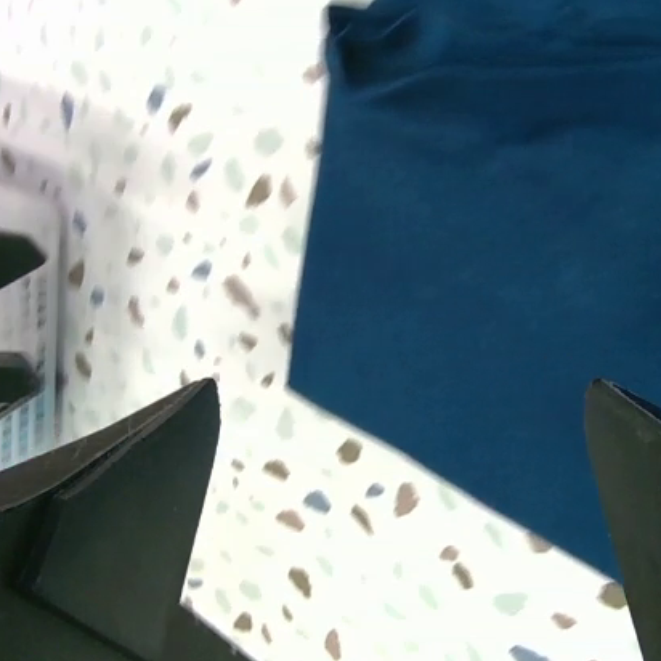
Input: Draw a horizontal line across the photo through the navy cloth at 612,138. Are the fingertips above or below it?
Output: In the photo, the fingertips are below the navy cloth at 612,138.
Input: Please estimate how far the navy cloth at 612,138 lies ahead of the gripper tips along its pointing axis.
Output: Around 112 mm forward.
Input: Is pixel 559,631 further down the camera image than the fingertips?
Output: Yes.
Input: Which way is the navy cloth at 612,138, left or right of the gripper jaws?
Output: That's right.
